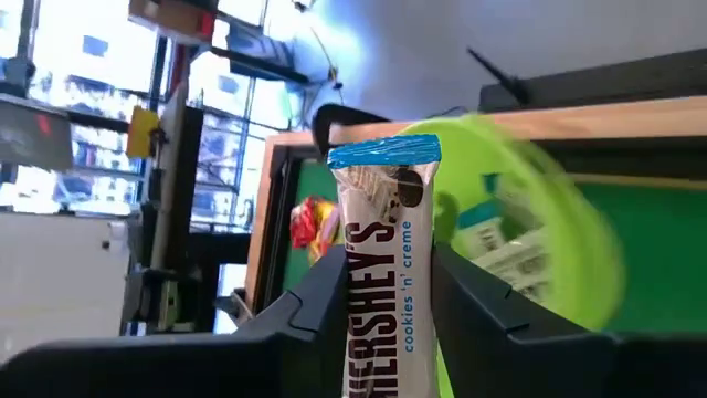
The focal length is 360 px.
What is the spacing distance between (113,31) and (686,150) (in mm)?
3254

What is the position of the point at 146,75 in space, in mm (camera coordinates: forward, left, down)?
(2702, 1616, -935)

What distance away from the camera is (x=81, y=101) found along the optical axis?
8.404 ft

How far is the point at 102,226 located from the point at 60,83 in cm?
103.5

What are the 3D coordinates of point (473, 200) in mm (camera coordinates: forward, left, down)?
(265, -85, 1)

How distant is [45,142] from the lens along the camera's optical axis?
0.984 metres

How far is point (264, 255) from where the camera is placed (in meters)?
0.624

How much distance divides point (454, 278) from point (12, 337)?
319.2 centimetres

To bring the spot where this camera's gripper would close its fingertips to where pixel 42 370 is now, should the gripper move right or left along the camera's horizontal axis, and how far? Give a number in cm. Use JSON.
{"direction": "left", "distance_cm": 4.0}

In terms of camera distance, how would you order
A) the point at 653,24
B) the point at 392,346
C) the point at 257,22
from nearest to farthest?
the point at 392,346, the point at 653,24, the point at 257,22

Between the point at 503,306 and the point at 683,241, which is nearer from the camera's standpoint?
the point at 503,306

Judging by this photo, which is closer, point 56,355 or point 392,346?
point 56,355

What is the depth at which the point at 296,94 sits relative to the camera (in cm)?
267.2

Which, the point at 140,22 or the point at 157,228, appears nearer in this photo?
the point at 157,228

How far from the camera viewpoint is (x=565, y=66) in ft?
3.572

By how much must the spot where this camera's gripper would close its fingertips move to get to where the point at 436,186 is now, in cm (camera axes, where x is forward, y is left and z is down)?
(15.1, -4.6, -2.8)

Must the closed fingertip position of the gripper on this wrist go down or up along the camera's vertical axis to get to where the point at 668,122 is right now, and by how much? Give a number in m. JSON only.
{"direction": "up", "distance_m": 0.059}

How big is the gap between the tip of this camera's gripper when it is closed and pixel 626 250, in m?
0.176

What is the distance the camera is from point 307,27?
271.1 centimetres

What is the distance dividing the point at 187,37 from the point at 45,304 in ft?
6.485

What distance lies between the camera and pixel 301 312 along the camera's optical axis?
0.064 metres

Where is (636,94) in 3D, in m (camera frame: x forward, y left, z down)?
(0.213, -0.167, -0.062)

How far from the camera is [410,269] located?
0.092m

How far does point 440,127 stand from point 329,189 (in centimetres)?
31.3

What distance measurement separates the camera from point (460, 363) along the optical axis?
78 mm

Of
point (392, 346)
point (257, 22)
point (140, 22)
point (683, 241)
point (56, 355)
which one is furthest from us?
point (257, 22)

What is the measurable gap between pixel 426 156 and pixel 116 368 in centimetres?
7.6
